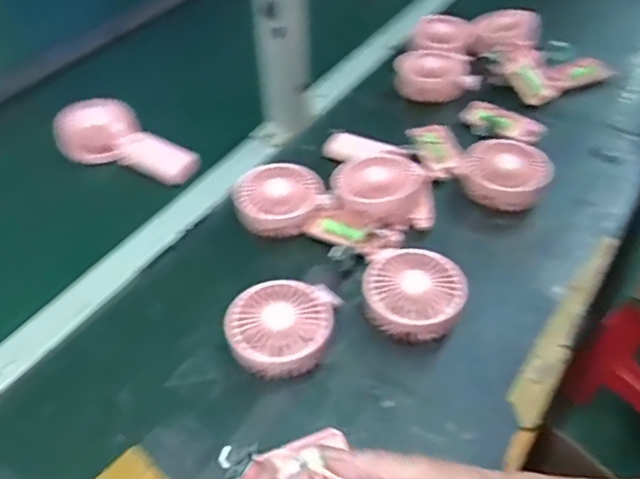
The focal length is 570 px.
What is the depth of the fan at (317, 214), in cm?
61.4
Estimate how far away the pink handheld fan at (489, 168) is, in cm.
66.0
